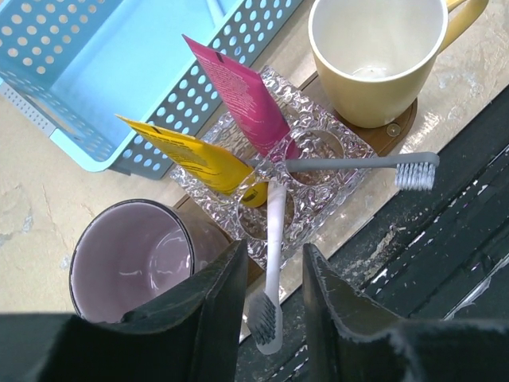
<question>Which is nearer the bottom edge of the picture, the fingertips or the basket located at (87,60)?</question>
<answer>The fingertips.</answer>
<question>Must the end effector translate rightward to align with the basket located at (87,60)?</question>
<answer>No.</answer>
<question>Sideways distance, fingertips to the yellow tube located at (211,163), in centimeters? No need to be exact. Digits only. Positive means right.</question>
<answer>-4</answer>
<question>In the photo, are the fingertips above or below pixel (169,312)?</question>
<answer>Above.</answer>
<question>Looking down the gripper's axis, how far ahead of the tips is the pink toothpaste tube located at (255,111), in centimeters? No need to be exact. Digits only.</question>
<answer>8</answer>
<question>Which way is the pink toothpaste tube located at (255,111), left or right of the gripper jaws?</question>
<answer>left</answer>
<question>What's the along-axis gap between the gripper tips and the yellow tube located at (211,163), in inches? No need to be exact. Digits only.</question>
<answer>2</answer>
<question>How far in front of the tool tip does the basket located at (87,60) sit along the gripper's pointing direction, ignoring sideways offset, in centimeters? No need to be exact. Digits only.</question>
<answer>30</answer>
